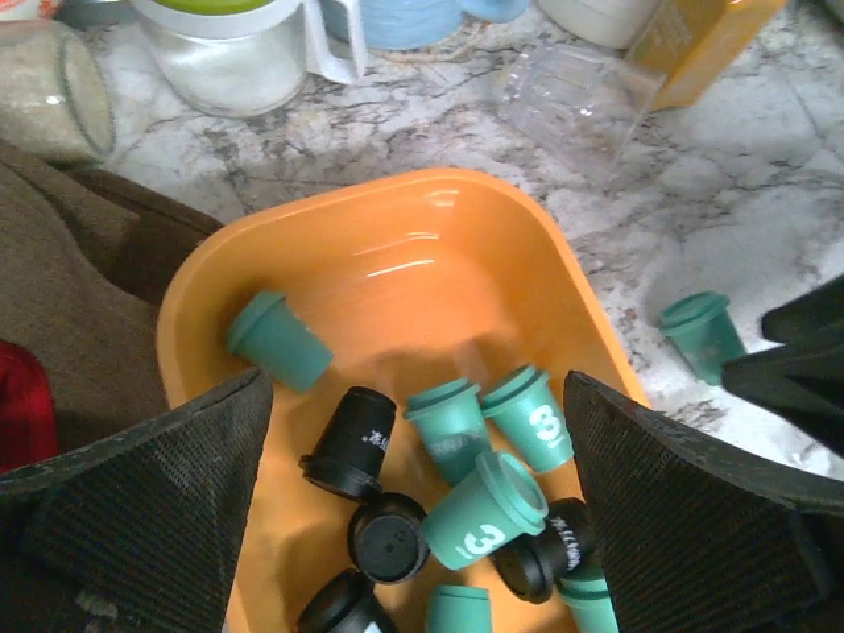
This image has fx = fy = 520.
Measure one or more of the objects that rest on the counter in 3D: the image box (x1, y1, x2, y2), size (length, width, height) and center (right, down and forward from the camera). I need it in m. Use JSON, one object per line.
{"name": "clear plastic cup", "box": [496, 44, 665, 186], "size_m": [0.089, 0.085, 0.024], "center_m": [0.096, -0.137, 0.314]}

